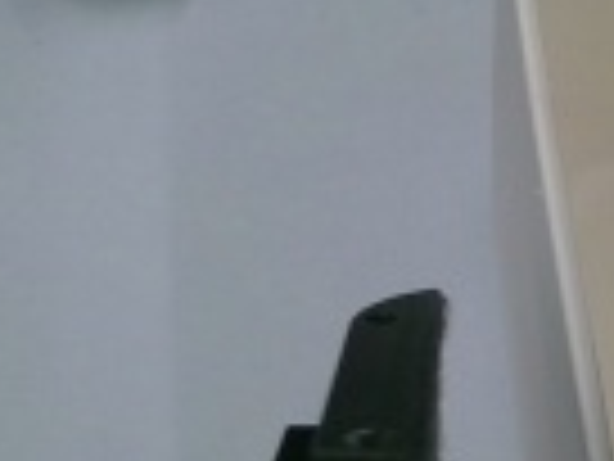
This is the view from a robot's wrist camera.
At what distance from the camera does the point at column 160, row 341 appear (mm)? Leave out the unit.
251
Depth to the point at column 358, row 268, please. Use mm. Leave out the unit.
251
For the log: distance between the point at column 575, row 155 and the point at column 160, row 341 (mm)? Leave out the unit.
114
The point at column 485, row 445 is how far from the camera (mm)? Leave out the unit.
230
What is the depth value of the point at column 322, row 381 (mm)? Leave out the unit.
241
